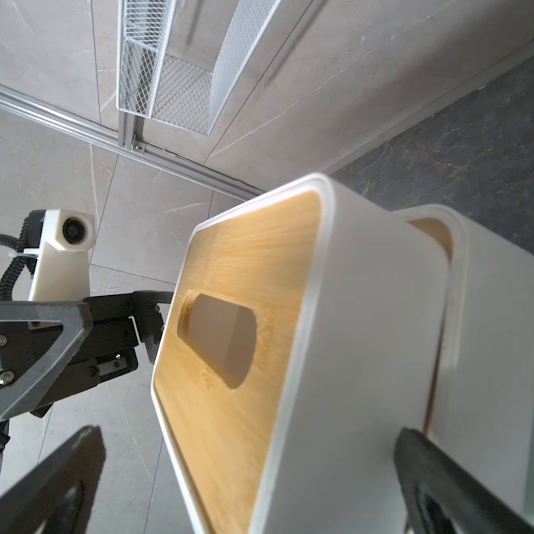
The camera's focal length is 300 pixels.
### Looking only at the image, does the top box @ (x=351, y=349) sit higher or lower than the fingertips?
In the image, the top box @ (x=351, y=349) appears higher than the fingertips.

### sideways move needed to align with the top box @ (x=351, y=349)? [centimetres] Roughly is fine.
Best guess: 3 cm to the right.

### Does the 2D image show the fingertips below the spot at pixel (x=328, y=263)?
Yes.

